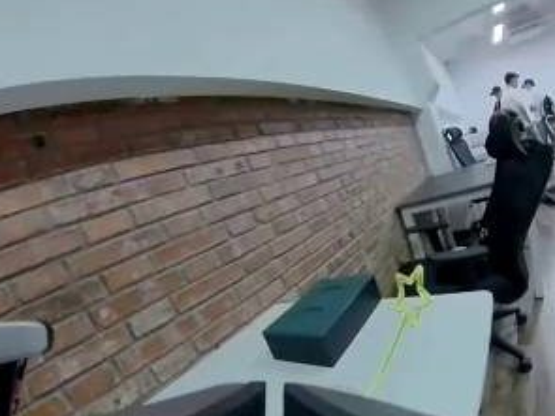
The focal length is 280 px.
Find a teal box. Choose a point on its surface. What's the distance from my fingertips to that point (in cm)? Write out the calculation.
Where the fingertips would meet: pixel (259, 378), depth: about 10.7 cm
Teal box: pixel (322, 317), depth: about 52.0 cm
Forward = object depth - fingertip depth = 52.0 - 10.7 = 41.3 cm
Right of the fingertips: about 9.3 cm
Down from the fingertips: about 8.2 cm
Distance = sqrt(forward^2 + right^2 + down^2) = sqrt(41.3^2 + 9.3^2 + 8.2^2) = 43.1 cm
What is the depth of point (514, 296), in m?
1.005
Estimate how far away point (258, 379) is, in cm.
51.9
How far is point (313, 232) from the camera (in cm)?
109.1
